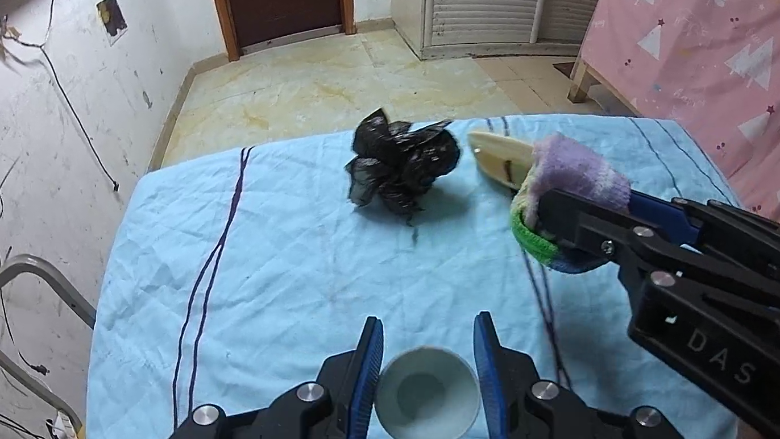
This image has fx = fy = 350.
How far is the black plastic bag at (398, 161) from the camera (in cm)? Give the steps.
Actual span: about 6.2 cm
Edges: (352, 148), (445, 174)
Apparent span = sqrt((445 - 352)^2 + (174 - 148)^2) = 97 px
Depth = focal length * actual span / apparent span = 350 * 6.2 / 97 = 22.4 cm
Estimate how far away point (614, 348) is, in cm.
17.6
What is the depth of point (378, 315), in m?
0.184
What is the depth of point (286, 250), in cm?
20.3
